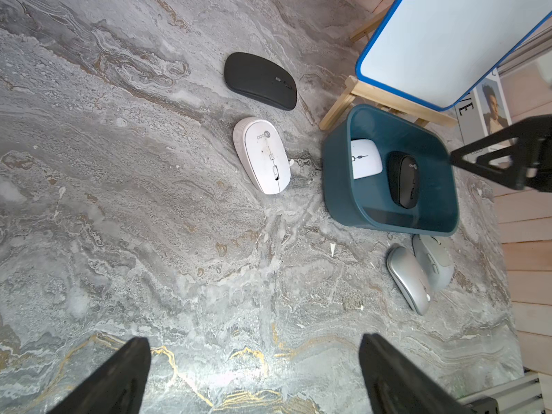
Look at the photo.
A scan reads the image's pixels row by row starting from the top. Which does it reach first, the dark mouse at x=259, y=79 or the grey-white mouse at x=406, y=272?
the dark mouse

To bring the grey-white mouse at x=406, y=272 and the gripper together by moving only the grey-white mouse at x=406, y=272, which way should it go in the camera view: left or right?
left

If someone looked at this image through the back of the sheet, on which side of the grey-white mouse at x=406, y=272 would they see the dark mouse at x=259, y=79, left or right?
right

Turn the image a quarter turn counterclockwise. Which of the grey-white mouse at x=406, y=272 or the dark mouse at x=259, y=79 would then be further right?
the grey-white mouse

